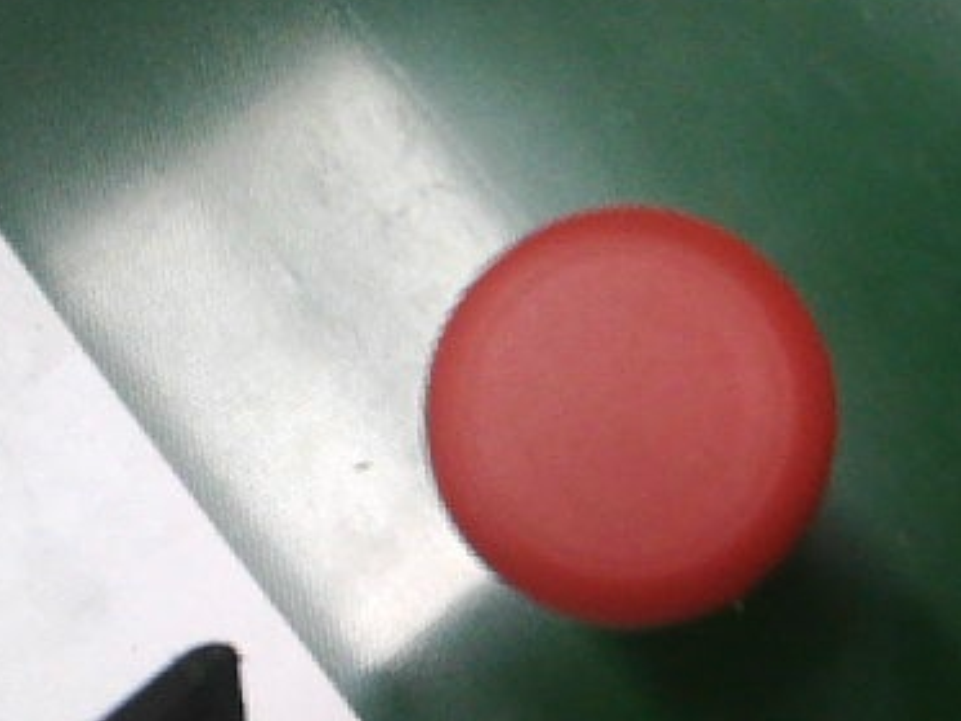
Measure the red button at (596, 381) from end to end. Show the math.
Physical size ≈ 3.3 cm
Endpoints: (488, 272), (777, 562)
Size in the image = √((777 − 488)² + (562 − 272)²) = 409 px
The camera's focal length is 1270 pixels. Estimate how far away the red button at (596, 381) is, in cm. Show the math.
Depth = focal length × physical size / size in the image = 1270 × 3.3 / 409 = 10.2 cm
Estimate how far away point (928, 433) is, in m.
0.187
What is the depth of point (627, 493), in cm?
9.9
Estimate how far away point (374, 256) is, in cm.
19.6
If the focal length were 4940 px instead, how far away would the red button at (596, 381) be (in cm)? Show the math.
Depth = focal length × physical size / size in the image = 4940 × 3.3 / 409 = 39.9 cm
